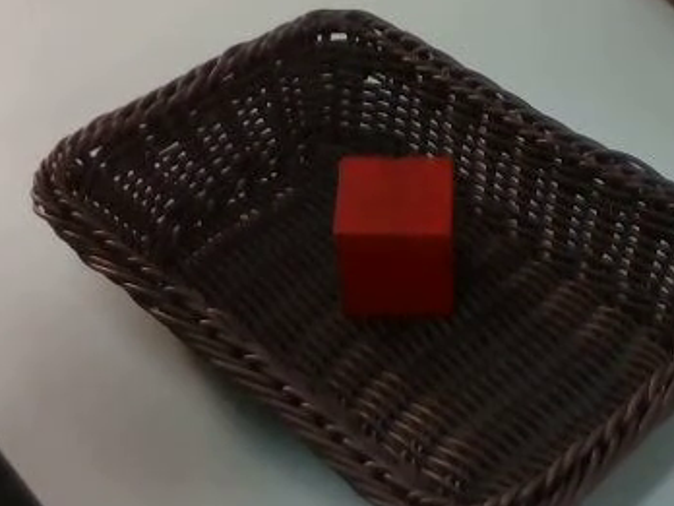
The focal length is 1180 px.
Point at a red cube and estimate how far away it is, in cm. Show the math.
Location: (396, 202)
Endpoints: (392, 159), (395, 314)
Apparent size = √((395 − 392)² + (314 − 159)²) = 155 px
Physical size ≈ 6.7 cm
Distance = focal length × physical size / apparent size = 1180 × 6.7 / 155 = 51.0 cm
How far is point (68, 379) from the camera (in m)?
0.51
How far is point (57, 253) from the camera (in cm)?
56.2
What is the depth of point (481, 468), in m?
0.46
